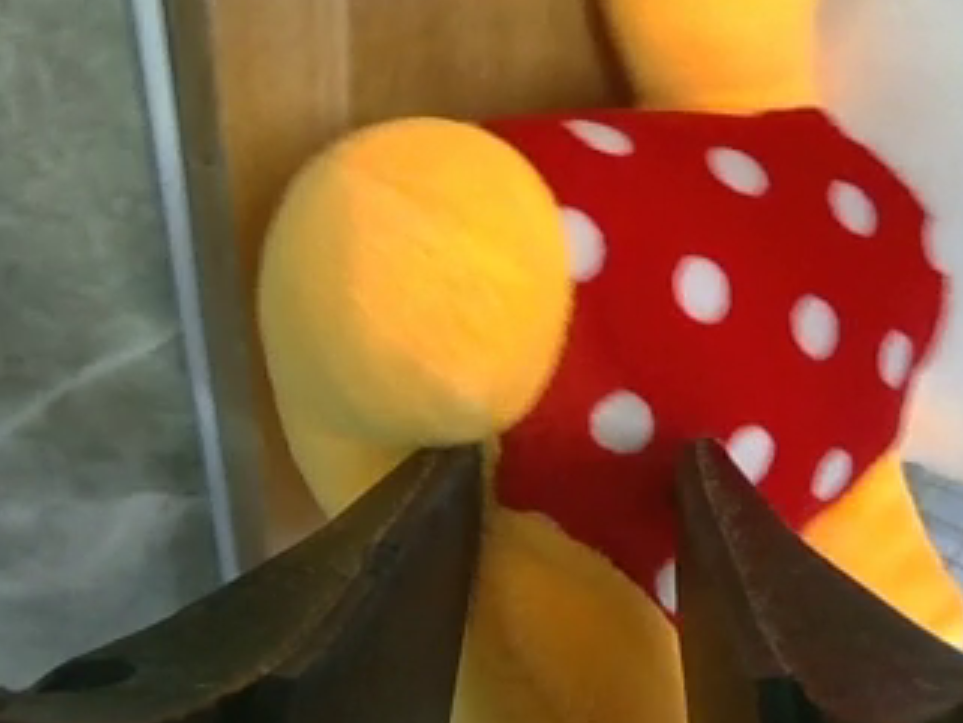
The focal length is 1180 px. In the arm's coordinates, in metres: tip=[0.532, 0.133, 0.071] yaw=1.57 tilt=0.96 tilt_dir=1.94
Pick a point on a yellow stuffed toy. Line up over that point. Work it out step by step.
Yellow stuffed toy: at (883, 226)
Where the gripper would land: (568, 458)
Offset right in the image ≈ 0.064 m
Offset up in the image ≈ 0.009 m
Image right, in the arm's axes = (cos(yaw), sin(yaw)) = (cos(1.57), sin(1.57)) = (0.001, 1.000)
Image up, in the arm's axes = (-sin(yaw), cos(yaw)) = (-1.000, 0.001)
Move = offset right × image right + offset up × image up = 0.064 × (0.001, 1.000) + 0.009 × (-1.000, 0.001) = (-0.009, 0.064) m
Goal = tip + move = (0.532, 0.133) + (-0.009, 0.064) = (0.523, 0.197) m
Length of the move = √((-0.009)² + 0.064²) = 0.065 m
Lined up before moving (within 0.02 m)? 0.065 ≥ 0.02, so no
